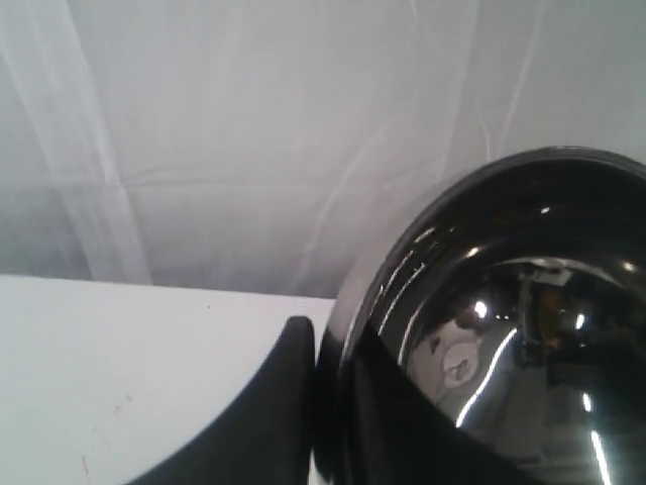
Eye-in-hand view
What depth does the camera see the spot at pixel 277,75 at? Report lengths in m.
0.366 m
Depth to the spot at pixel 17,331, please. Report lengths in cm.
38.8 cm
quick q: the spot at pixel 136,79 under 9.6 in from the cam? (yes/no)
No
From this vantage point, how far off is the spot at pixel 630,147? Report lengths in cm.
40.2 cm
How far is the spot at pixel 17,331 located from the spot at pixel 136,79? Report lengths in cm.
21.5 cm
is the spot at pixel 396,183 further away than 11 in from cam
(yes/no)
Yes
